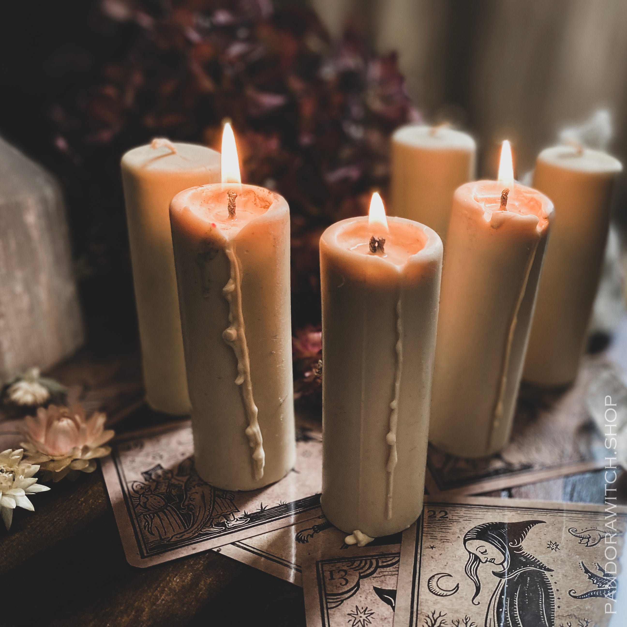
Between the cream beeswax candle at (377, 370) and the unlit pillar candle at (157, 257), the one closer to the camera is the cream beeswax candle.
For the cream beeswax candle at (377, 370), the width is 3 cm.
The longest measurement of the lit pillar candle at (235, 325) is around 12 cm.
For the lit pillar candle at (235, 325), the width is 3 cm.
